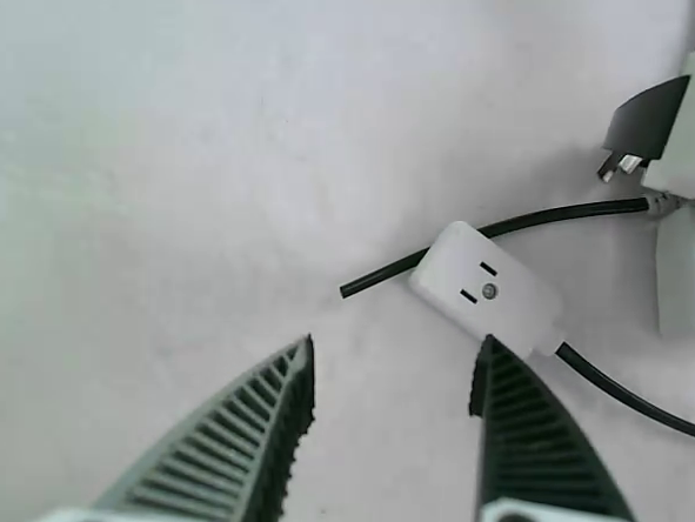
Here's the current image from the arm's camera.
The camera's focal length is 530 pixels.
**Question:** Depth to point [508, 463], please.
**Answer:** 9.3 centimeters.

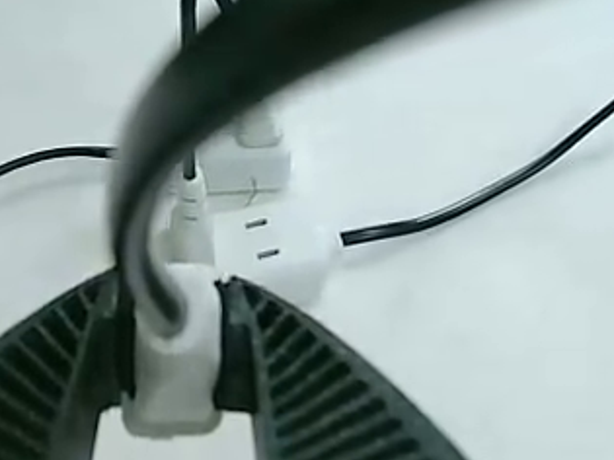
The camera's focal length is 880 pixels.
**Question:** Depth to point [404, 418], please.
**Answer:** 10.2 centimeters.

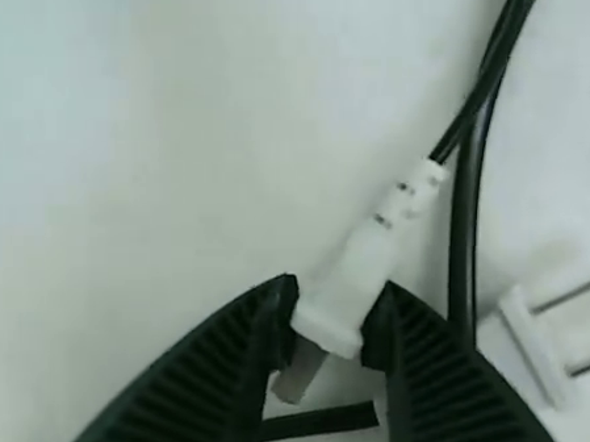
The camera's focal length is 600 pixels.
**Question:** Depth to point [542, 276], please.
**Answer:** 11.8 centimeters.

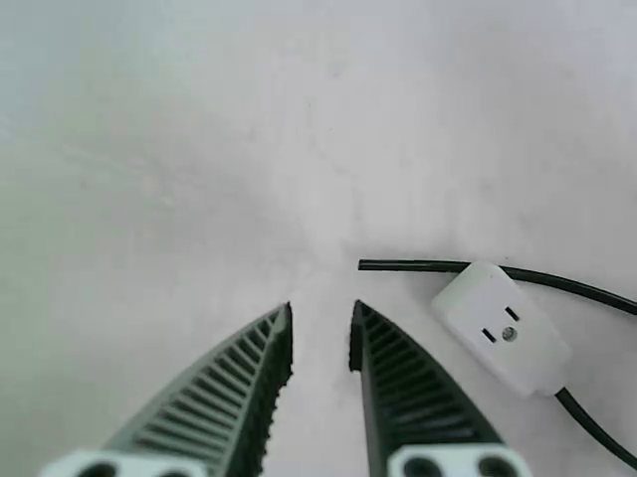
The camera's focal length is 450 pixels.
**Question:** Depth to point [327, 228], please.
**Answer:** 17.6 centimeters.

